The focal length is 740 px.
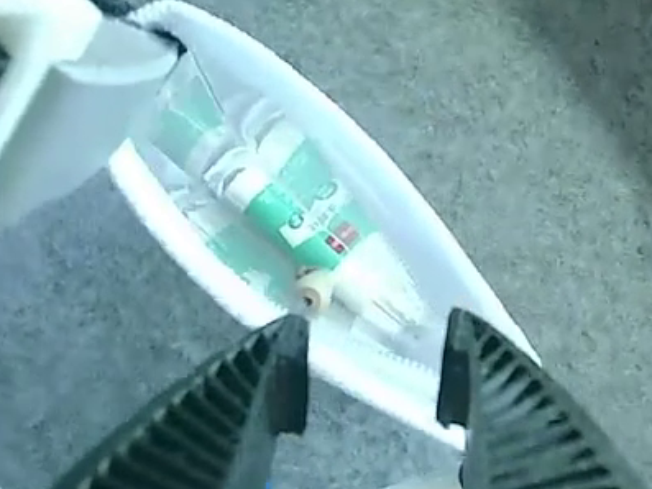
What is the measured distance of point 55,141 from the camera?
104 mm

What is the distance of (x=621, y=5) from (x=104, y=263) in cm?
35.7

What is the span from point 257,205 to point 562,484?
3.80 inches

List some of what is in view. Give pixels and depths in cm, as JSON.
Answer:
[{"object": "round glue tube", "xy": [288, 212], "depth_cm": 16.6}]

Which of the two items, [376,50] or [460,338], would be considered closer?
[460,338]

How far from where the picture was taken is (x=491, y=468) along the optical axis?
0.299 feet

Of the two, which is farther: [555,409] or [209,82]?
[209,82]

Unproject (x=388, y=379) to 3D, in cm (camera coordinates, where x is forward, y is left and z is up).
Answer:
(14.8, -1.2, -2.7)

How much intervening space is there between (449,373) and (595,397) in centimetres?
28.1

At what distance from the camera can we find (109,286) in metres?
0.333

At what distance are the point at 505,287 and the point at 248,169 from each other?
0.243 meters

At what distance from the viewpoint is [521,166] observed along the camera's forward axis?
0.407m

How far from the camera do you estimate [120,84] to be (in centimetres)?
11.3

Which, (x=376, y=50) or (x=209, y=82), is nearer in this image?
(x=209, y=82)

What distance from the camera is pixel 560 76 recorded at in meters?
0.434

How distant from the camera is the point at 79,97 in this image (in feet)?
0.337

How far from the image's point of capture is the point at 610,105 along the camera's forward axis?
435 mm

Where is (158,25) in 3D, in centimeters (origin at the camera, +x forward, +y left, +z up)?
(15.3, 3.5, 4.5)
